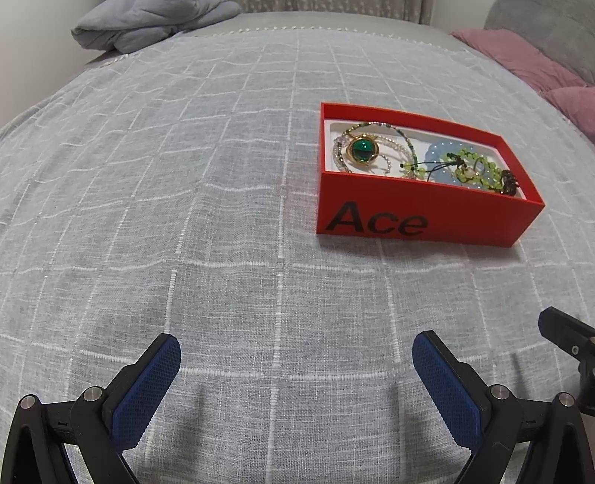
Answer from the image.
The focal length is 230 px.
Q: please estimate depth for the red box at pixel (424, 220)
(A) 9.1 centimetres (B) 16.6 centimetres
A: B
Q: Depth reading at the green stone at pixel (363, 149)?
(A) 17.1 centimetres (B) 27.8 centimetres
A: A
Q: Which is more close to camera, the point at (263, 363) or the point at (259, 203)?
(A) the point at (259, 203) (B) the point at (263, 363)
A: B
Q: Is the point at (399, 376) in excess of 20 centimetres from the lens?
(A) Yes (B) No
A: B
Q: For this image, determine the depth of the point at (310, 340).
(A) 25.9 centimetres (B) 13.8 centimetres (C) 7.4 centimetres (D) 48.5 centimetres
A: B
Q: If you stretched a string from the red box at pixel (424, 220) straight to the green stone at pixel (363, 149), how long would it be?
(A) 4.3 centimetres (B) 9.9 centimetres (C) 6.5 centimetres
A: C
